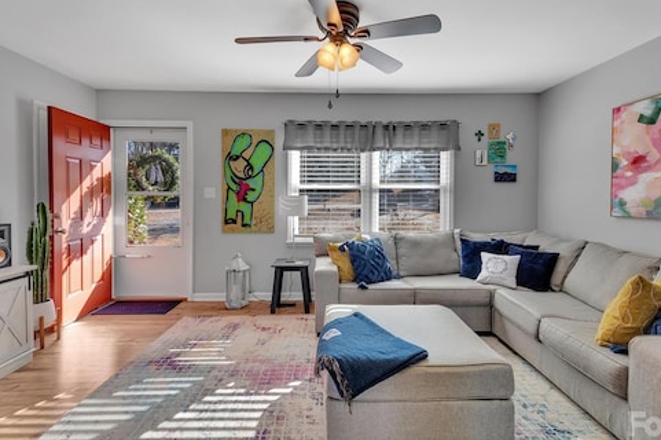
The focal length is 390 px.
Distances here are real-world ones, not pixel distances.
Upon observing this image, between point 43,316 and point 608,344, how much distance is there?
3.95 m

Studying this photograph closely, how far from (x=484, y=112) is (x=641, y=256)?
2.28 metres

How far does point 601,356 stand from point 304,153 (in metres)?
3.37

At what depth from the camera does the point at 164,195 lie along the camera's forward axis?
4.57m

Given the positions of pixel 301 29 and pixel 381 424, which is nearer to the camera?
pixel 381 424

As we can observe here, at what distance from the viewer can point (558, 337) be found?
2.40 metres

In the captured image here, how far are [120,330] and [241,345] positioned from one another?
126cm

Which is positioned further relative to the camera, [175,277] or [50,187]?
[175,277]

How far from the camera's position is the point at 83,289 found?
3.99 metres

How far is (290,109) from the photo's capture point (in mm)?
4475

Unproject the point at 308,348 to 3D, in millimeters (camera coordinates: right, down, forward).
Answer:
(-176, 1016, 3193)

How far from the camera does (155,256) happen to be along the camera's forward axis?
4.60 metres

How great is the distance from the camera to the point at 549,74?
12.4 feet

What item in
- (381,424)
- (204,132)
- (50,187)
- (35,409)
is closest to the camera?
(381,424)

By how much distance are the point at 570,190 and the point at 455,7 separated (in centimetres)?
250

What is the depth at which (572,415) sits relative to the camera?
227 centimetres

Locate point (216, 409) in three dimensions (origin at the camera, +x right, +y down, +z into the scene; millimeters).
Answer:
(-658, 1083, 2327)

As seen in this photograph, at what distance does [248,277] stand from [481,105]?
3.34 meters

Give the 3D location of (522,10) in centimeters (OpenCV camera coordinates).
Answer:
(121, -132, 241)

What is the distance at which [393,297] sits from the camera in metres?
3.46

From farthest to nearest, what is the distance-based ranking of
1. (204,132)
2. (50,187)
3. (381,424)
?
1. (204,132)
2. (50,187)
3. (381,424)

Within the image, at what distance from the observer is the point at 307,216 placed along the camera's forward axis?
15.1ft

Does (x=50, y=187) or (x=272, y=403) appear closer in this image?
(x=272, y=403)
